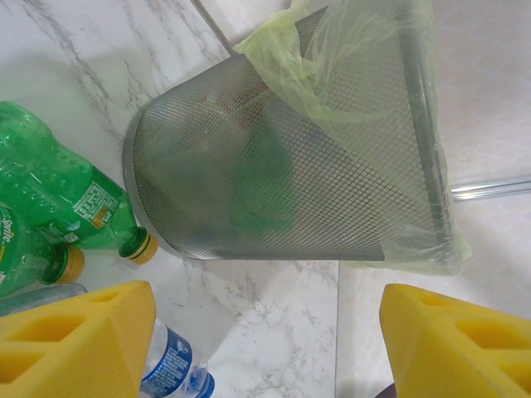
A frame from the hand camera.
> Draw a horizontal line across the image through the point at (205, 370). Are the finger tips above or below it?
Above.
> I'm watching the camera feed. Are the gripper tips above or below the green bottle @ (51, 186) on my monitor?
Below.
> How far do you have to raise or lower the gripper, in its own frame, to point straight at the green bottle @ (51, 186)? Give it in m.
0.027 m down.
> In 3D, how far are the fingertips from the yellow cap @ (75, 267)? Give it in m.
0.212 m.
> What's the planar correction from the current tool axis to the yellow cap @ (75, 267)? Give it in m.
0.148 m left and 0.095 m down.
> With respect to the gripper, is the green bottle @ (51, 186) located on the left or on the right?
Left.
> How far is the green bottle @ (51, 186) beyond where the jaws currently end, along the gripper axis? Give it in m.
0.122 m.
